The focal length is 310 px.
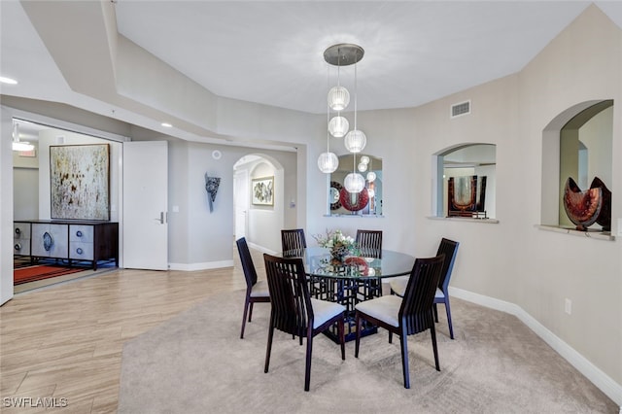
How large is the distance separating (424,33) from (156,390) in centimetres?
342

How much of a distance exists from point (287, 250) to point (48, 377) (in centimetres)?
243

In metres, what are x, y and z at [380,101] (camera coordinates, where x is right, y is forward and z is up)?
(0.99, 4.35, 1.50)

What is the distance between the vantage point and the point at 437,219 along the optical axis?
4.26 m

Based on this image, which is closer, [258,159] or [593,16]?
[593,16]

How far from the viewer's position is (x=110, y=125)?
521cm

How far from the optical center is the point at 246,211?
9.10m

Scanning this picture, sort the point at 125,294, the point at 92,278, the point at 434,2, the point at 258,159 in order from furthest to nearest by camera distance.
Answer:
1. the point at 258,159
2. the point at 92,278
3. the point at 125,294
4. the point at 434,2

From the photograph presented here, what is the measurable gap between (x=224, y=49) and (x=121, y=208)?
396 cm

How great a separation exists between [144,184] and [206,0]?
4066 millimetres

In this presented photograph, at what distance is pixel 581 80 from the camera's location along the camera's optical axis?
7.84 feet

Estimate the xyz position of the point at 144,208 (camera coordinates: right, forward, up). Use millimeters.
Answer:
(-2946, 5402, -26)

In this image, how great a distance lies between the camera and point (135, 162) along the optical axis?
5.45m

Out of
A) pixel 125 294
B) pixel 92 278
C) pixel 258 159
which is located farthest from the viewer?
pixel 258 159

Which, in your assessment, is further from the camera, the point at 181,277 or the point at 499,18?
the point at 181,277

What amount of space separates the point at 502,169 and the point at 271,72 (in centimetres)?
289

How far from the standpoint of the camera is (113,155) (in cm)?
578

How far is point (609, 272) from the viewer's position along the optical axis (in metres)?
2.08

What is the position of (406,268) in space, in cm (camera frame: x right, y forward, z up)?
(84, 268, -54)

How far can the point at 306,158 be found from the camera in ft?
16.3

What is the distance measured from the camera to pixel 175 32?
8.55 feet

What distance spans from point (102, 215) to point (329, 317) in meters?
5.45

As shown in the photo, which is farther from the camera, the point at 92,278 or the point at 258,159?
the point at 258,159
